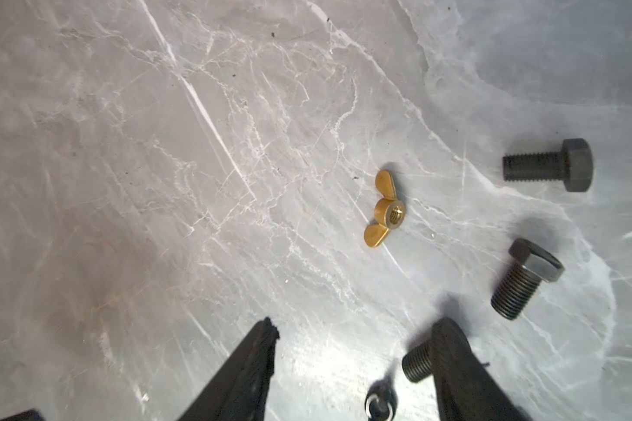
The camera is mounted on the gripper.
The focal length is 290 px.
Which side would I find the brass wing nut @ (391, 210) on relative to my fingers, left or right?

right

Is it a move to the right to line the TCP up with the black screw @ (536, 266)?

yes

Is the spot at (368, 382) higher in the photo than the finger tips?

no

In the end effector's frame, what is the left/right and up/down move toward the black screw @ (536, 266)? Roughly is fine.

right by 10 centimeters, down by 2 centimeters

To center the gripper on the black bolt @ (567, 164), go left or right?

right

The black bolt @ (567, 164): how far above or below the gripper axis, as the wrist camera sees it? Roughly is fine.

up by 2 centimeters

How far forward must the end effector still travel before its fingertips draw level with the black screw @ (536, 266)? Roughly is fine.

about 5 centimeters

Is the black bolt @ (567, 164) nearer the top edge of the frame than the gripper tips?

yes

